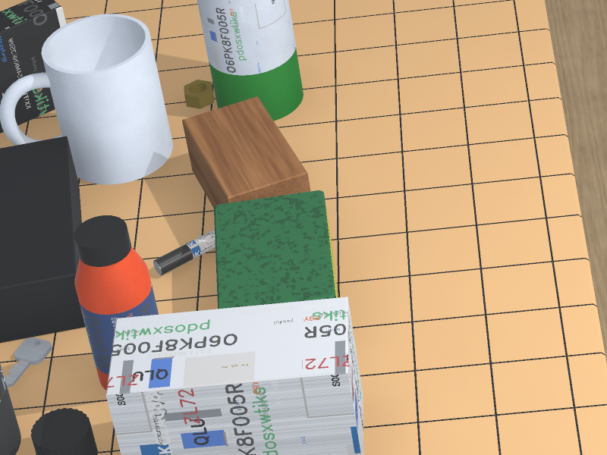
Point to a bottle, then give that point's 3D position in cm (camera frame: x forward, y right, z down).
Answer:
(109, 284), at (113.9, -10.8, 3.2)

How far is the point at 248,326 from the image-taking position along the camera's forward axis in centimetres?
110.5

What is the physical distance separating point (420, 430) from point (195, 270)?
0.690ft

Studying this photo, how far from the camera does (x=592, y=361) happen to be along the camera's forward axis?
3.795ft

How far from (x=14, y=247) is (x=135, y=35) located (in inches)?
7.43

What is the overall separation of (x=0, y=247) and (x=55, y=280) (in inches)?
2.03

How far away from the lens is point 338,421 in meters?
1.086

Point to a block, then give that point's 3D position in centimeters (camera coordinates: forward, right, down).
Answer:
(242,155), at (128.8, -3.8, -4.6)

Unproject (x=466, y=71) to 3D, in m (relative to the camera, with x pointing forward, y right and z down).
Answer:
(1.406, 0.112, -0.107)

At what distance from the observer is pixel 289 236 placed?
1.219 metres

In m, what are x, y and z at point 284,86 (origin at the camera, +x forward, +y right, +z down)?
(1.379, -0.013, -0.095)

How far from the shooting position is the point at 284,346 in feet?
3.571

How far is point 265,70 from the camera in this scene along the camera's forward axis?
136.5cm

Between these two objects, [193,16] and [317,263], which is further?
[193,16]

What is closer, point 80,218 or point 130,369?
point 130,369

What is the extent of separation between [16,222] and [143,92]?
0.128 meters

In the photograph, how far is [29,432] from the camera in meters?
1.172

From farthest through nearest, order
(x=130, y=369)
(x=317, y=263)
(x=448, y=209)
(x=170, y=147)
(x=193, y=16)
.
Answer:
1. (x=193, y=16)
2. (x=170, y=147)
3. (x=448, y=209)
4. (x=317, y=263)
5. (x=130, y=369)

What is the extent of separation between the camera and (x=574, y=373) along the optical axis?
1.151m
